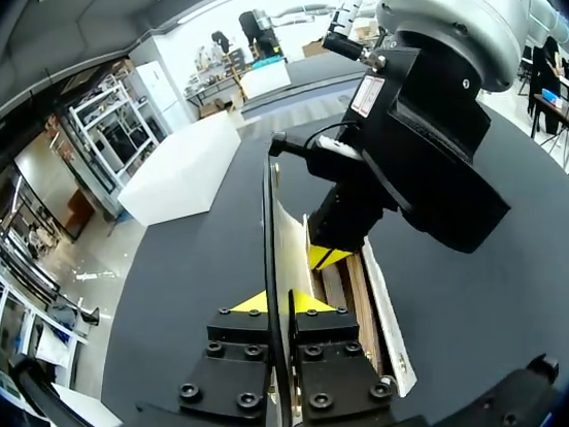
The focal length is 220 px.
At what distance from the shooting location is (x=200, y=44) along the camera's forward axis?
388.3 centimetres

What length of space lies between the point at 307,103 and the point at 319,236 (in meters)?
0.903

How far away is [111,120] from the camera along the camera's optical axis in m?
2.560

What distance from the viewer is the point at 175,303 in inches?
14.97

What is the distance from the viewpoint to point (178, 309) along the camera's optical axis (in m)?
0.368

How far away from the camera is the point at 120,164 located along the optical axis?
2594mm

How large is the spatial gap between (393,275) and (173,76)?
19.532 ft

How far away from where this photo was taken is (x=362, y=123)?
107 millimetres

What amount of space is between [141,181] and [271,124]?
0.557 metres

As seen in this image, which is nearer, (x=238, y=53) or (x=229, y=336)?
(x=229, y=336)

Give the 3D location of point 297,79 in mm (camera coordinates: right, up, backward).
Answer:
(95, 963, -1365)

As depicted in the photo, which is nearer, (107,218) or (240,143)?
(240,143)

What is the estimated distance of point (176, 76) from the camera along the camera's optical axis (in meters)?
4.260

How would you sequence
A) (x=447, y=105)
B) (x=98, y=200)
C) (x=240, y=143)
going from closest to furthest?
(x=447, y=105)
(x=240, y=143)
(x=98, y=200)

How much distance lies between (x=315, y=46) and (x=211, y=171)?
479.5 cm

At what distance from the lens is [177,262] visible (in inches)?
18.33

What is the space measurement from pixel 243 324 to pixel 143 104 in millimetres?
4758

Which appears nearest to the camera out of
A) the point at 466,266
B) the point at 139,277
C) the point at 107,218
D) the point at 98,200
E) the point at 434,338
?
the point at 434,338

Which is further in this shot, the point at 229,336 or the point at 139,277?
the point at 139,277

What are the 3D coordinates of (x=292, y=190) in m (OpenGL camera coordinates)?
(0.018, 0.054, -0.503)

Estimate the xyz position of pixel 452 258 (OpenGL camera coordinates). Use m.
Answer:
(0.261, -0.070, -0.261)

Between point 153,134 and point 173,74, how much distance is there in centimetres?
217.8

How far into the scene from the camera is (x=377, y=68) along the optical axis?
0.091 m
